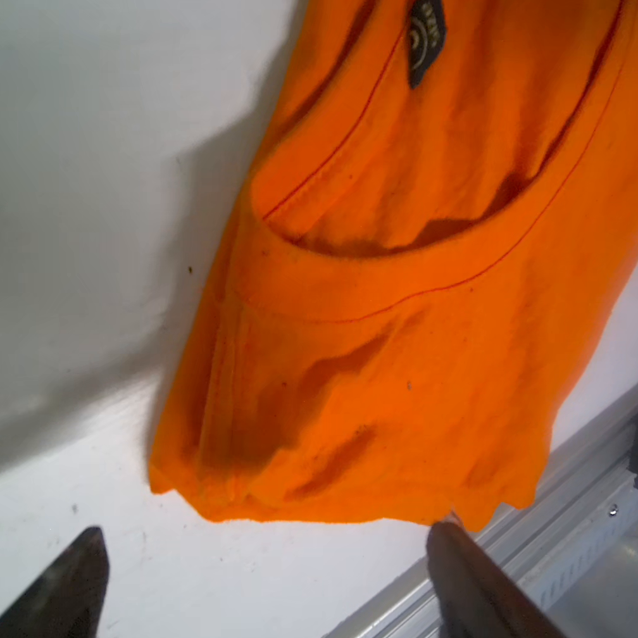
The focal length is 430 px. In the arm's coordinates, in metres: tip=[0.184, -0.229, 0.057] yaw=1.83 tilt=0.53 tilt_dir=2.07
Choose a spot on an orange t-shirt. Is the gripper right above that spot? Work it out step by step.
Orange t-shirt: pixel (431, 290)
Where the gripper would land: (223, 463)
Gap right in the picture ≈ 0.073 m
Gap up in the picture ≈ 0.037 m
Picture right, in the arm's axes = (cos(yaw), sin(yaw)) = (cos(1.83), sin(1.83)) = (-0.256, 0.967)
Picture up, in the arm's axes = (-sin(yaw), cos(yaw)) = (-0.967, -0.256)
Move = gap right × picture right + gap up × picture up = 0.073 × (-0.256, 0.967) + 0.037 × (-0.967, -0.256) = (-0.054, 0.061) m
Target = tip + move = (0.184, -0.229) + (-0.054, 0.061) = (0.130, -0.168) m
Length of the move = √((-0.054)² + 0.061²) = 0.081 m
Lined up (within 0.02 m)? 0.081 ≥ 0.02, so no
